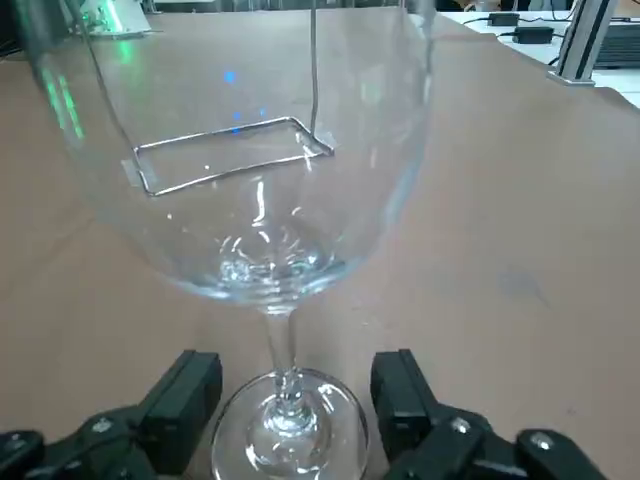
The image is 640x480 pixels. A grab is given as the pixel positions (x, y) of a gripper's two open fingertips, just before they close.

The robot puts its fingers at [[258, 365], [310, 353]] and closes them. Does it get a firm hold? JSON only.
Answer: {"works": true}

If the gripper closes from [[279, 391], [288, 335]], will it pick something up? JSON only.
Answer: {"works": false, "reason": "too_narrow"}

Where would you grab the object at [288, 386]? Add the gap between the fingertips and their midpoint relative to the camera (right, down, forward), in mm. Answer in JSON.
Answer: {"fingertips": [[250, 367], [316, 355]], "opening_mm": 35, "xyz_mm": [-20, 61, 200]}

